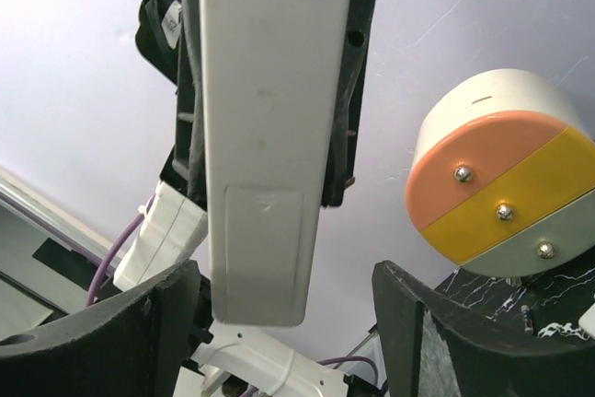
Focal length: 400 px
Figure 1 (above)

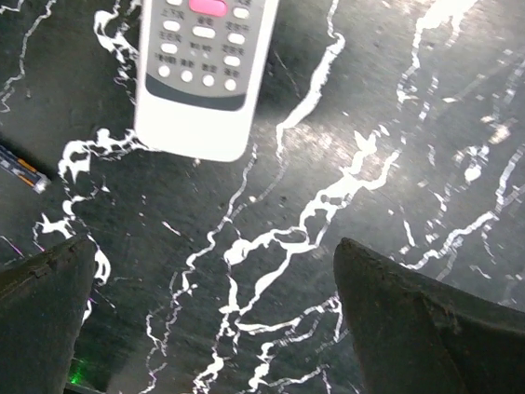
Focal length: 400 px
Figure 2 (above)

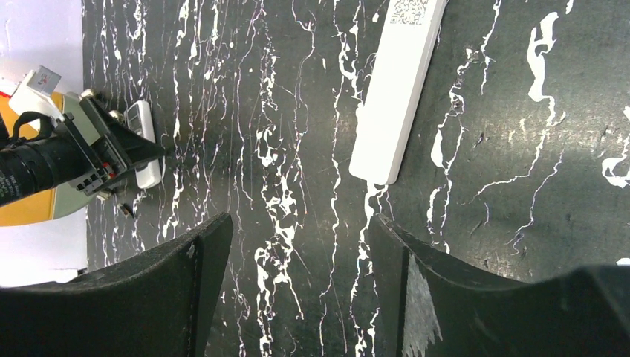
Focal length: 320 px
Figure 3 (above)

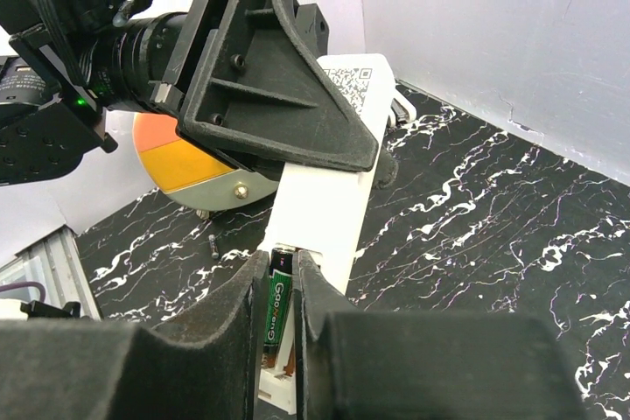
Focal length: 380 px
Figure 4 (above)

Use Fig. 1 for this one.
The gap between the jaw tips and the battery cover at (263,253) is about 1.1 inches.
